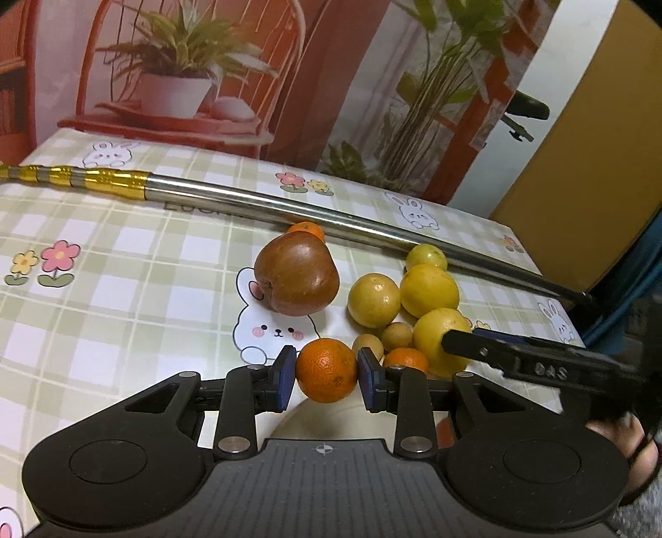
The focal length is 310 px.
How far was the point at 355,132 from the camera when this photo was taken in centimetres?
60.4

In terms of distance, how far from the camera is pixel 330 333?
0.853 ft

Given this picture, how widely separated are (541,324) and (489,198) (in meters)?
0.91

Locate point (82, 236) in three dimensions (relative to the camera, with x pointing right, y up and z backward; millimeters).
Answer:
(-226, 40, -222)

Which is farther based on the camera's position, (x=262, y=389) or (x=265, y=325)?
(x=265, y=325)

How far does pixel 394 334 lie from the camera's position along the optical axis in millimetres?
255

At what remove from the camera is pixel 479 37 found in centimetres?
44.5

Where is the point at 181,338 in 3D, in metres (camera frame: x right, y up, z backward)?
(-0.105, -0.042, -0.206)

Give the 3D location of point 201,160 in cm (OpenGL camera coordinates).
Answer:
(-16.6, 16.1, -37.1)

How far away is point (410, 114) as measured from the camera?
0.58 metres

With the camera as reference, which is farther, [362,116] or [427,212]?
[362,116]

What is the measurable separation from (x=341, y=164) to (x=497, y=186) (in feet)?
2.69

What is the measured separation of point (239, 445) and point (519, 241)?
72.5 centimetres

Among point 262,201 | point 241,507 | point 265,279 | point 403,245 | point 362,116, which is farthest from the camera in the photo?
point 362,116

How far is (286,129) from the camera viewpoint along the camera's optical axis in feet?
1.88

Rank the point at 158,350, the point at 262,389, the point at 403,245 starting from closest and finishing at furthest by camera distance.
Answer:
the point at 262,389 → the point at 158,350 → the point at 403,245

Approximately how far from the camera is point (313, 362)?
0.14 metres

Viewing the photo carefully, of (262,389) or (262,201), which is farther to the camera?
(262,201)

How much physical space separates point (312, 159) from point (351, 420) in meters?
0.57

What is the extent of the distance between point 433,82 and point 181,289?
621mm

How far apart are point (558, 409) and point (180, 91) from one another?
2.568 feet

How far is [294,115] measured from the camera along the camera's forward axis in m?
0.55

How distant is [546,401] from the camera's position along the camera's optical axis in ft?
0.96
